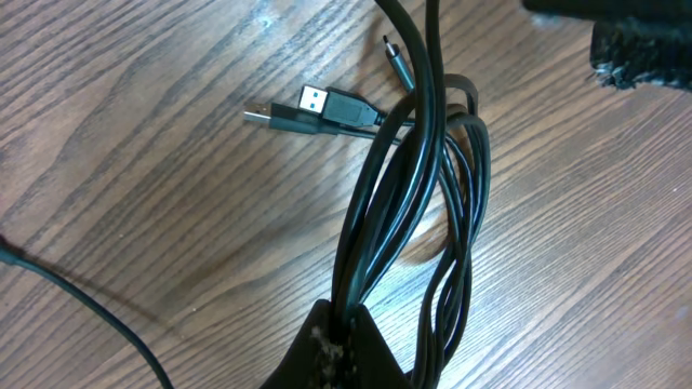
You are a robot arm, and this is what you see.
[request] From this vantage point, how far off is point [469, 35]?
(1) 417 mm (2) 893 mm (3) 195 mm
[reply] (3) 195 mm
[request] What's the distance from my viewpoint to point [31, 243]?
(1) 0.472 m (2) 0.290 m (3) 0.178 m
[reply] (3) 0.178 m
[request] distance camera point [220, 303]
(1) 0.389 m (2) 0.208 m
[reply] (2) 0.208 m
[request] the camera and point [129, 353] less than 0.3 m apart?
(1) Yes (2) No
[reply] (1) Yes
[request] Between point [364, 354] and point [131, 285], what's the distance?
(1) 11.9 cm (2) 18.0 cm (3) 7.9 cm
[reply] (2) 18.0 cm
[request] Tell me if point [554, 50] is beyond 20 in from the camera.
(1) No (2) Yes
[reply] (1) No
